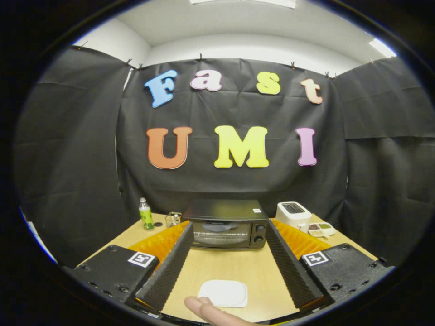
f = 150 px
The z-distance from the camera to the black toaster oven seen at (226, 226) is 0.473 meters.
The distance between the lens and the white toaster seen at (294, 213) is 0.535 meters.
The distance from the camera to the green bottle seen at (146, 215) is 0.628 meters.
